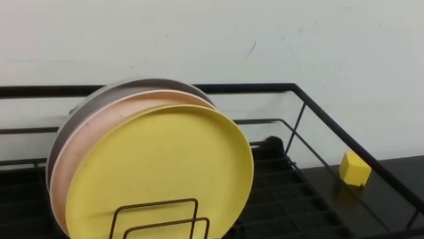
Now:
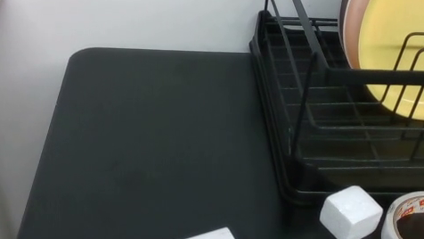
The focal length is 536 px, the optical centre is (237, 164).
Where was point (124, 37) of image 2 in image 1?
out of view
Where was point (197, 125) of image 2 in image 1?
out of view
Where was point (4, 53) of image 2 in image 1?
out of view
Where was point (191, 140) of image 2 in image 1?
out of view
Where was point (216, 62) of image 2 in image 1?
out of view
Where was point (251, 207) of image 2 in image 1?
out of view
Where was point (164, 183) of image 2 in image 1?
out of view
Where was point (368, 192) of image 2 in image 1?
out of view
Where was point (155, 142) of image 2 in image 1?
out of view
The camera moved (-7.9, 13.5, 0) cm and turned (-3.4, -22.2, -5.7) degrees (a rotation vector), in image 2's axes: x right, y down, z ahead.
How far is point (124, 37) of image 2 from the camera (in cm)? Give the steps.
Same point in image 1: out of view, so can't triangulate
Estimated depth ≈ 70.3 cm
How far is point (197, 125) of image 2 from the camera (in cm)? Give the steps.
Same point in image 1: out of view, so can't triangulate
Estimated depth ≈ 57.2 cm
